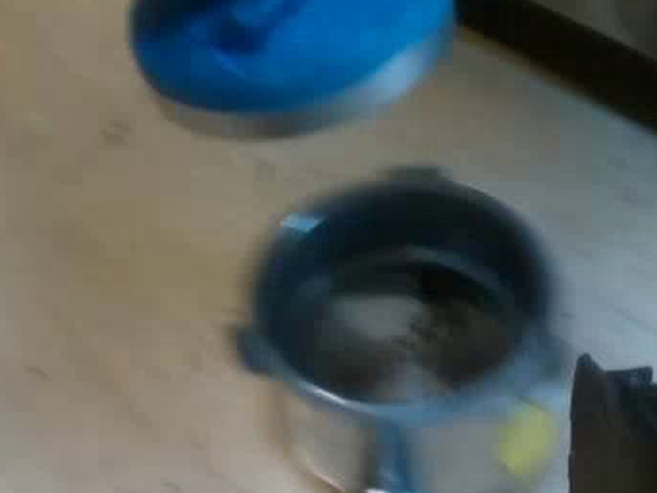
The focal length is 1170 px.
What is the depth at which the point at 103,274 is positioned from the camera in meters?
0.275

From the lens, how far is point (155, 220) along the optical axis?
0.934 feet

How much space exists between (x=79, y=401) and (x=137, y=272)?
36 millimetres

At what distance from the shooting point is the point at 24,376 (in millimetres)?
258

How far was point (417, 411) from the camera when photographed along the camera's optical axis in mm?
206

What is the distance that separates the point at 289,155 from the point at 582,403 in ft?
0.620

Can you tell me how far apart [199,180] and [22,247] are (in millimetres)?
47

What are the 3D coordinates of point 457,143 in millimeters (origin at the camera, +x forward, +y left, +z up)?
(300, -32, 26)

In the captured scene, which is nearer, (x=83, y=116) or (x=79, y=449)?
(x=79, y=449)

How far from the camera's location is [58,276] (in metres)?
0.274

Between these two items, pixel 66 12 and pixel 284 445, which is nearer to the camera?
pixel 284 445

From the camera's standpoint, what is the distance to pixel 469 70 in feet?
1.035

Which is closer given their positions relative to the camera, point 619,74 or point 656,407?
point 656,407

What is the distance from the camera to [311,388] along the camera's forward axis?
0.210 meters

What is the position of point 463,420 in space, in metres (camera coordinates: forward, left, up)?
(0.211, -0.024, -0.031)

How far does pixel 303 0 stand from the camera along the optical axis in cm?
16.7

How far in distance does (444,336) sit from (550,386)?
25 mm

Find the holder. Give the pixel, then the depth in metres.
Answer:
(403, 345), 0.255 metres
